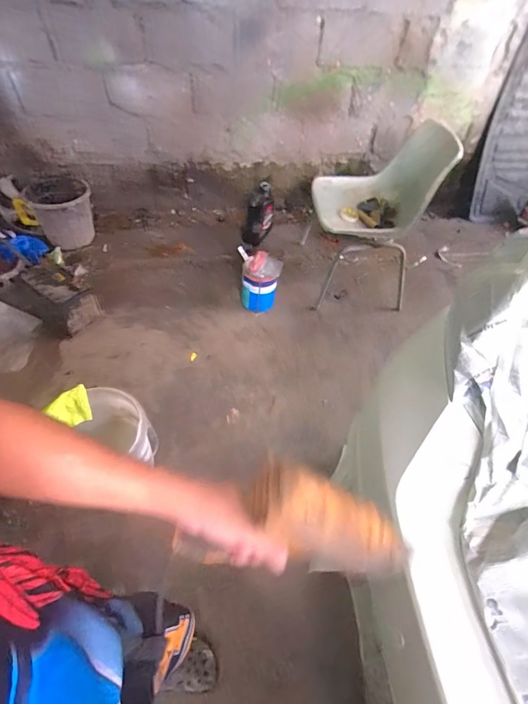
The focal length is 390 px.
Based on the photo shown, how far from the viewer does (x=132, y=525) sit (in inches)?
46.48

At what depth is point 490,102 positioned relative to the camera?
74.61 inches

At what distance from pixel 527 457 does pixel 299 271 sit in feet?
4.953

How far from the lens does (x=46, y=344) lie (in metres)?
1.672

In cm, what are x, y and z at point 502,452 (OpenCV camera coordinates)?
(37.3, 15.6, 60.7)

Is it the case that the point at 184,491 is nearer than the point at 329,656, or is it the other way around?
the point at 184,491

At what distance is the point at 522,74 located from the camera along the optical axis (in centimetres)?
179.2

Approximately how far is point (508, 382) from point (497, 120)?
77.40 inches

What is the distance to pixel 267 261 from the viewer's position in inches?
66.56

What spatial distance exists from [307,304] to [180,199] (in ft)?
3.411

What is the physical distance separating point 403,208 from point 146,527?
1.561m

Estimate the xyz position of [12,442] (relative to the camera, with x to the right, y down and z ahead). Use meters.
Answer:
(-0.227, 0.082, 0.350)

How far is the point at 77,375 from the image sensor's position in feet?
5.317

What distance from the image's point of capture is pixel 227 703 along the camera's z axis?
101.4 cm

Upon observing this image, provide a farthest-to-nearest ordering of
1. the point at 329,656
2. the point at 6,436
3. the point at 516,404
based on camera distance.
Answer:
1. the point at 329,656
2. the point at 516,404
3. the point at 6,436

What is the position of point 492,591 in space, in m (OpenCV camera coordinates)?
(0.338, 0.354, 0.574)

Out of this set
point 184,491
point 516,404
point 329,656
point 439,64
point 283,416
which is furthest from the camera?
point 439,64

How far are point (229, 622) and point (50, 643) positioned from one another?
1024 mm

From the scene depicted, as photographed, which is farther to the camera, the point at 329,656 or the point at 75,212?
the point at 75,212

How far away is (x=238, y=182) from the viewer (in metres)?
2.170

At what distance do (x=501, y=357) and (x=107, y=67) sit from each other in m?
2.000

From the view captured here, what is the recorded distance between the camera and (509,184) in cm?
209.5
